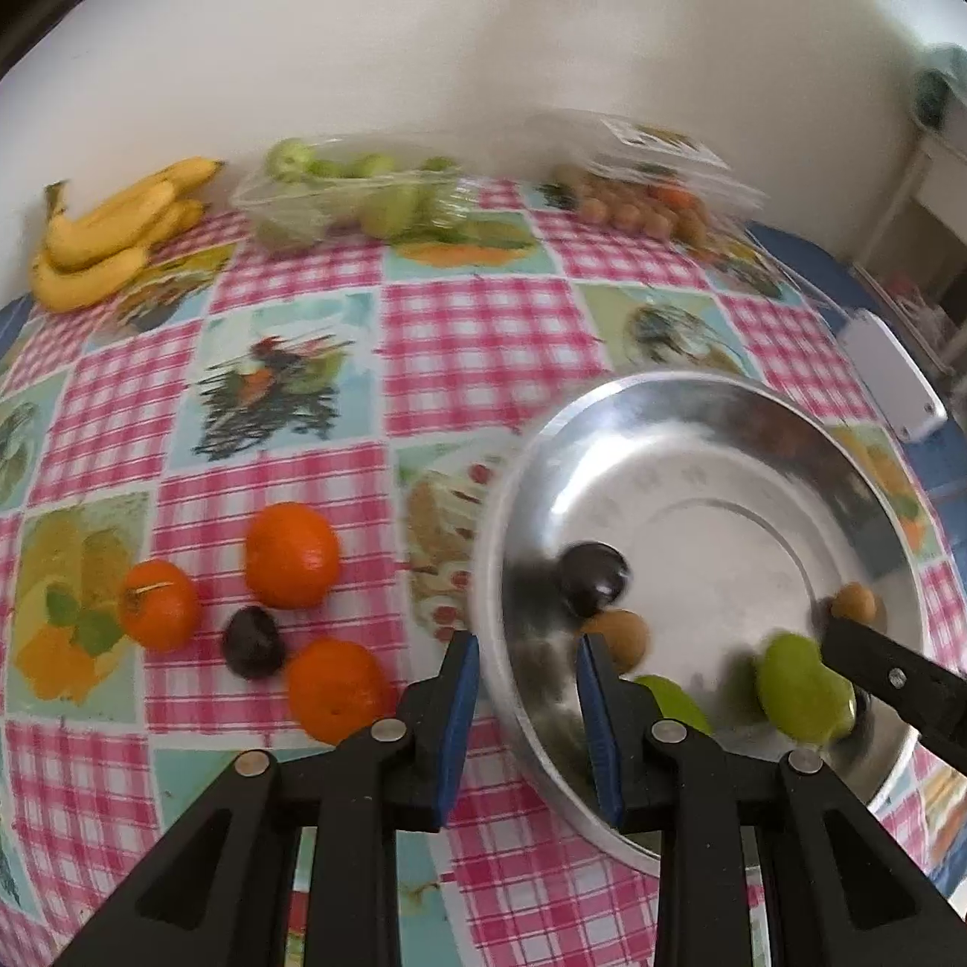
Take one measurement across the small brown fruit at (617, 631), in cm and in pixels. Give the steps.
Physical size ≈ 2.4 cm
Endpoints: (600, 612), (643, 660)
Size in the image = √((643 - 600)² + (660 - 612)²) = 64 px
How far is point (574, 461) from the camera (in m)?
0.196
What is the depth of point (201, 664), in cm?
14.5
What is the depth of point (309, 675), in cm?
12.8
